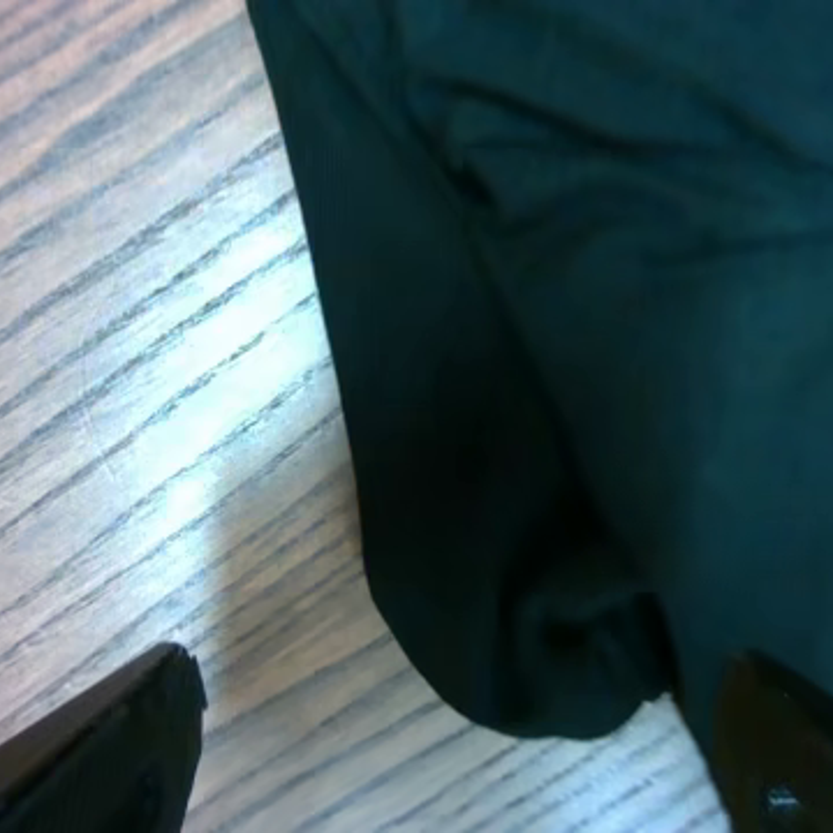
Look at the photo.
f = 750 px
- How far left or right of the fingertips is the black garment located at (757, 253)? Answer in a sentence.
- It comes to 0.054 metres right.
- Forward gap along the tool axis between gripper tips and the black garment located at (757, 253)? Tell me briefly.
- About 0.064 metres, forward only.
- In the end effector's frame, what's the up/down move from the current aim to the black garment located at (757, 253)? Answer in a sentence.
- The black garment located at (757, 253) is 0.041 metres up.
